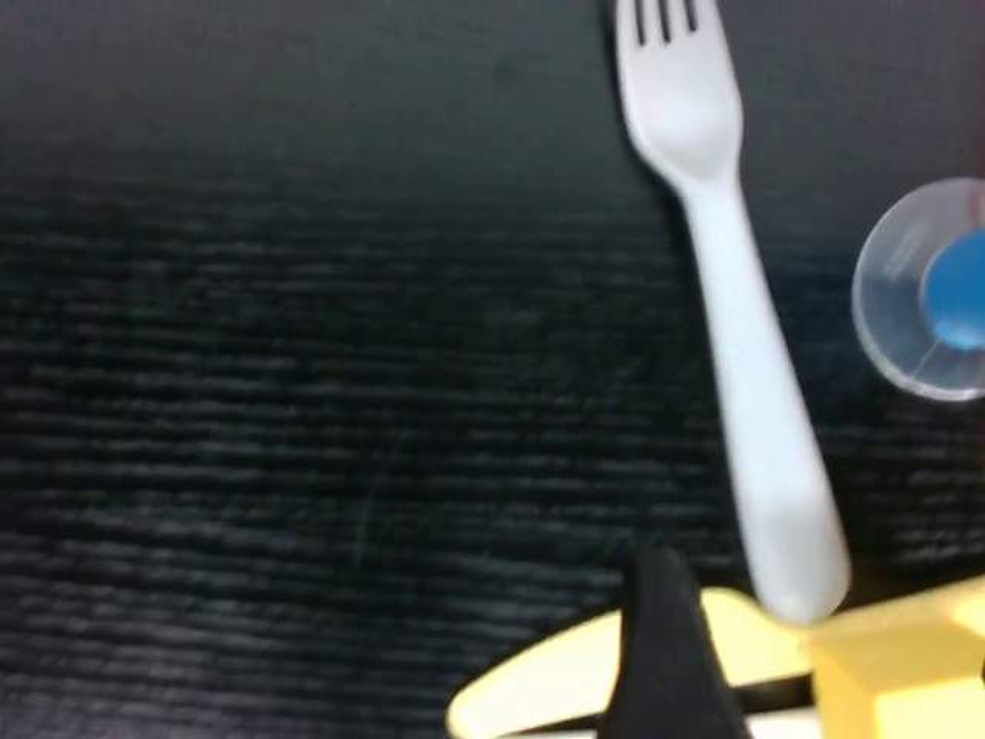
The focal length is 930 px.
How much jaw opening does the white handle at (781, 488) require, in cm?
1.9 cm

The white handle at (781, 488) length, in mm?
107 mm

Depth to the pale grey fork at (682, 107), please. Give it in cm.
22.3 cm

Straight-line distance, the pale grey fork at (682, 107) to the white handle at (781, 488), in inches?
3.7 in

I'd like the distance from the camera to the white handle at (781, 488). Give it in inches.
8.8 in

